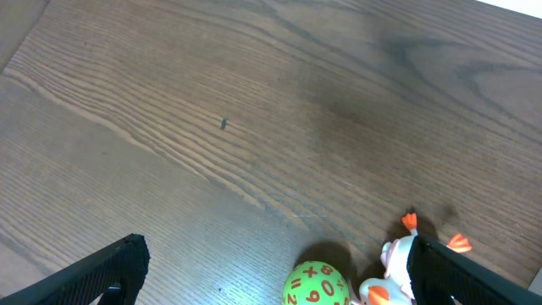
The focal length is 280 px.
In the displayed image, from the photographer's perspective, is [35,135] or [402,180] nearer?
[402,180]

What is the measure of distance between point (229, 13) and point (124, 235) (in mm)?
329

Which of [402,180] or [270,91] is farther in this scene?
[270,91]

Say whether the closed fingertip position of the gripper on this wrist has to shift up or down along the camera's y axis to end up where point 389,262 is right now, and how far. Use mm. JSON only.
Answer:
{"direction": "down", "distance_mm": 73}

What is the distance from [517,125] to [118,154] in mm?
490

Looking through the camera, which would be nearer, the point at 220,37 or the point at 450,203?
the point at 450,203

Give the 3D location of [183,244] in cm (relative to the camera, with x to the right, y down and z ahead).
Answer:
(-10.8, 11.0, 33.1)

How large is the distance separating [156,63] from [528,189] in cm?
48.3

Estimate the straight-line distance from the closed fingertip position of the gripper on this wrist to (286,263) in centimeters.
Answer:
23.6

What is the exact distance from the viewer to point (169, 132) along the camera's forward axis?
0.36 meters

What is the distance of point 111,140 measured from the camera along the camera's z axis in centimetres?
37.2

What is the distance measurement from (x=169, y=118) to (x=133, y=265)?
0.31 metres

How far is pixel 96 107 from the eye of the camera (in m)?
0.39

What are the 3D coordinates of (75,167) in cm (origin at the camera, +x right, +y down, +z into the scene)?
(-26.9, 1.9, 37.1)

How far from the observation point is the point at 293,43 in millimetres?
368

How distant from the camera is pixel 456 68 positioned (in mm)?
333

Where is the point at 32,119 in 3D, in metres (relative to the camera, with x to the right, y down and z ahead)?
(-0.350, -0.050, 0.396)

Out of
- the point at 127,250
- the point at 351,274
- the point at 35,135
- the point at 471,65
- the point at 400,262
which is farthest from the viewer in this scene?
the point at 35,135

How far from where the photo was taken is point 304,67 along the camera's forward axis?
359mm

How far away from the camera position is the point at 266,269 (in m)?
0.31

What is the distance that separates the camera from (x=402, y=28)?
353 mm

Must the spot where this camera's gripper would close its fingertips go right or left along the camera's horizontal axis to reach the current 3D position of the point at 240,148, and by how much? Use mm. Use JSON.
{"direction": "left", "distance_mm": 40}

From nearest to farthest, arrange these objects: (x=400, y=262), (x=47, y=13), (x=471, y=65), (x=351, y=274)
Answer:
(x=400, y=262)
(x=351, y=274)
(x=471, y=65)
(x=47, y=13)

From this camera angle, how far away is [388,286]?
0.830 feet

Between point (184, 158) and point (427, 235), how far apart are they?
300 millimetres

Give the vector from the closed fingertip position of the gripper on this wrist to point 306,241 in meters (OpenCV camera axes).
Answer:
(0.040, 0.067, 0.219)

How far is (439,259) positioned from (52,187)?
1.483 feet
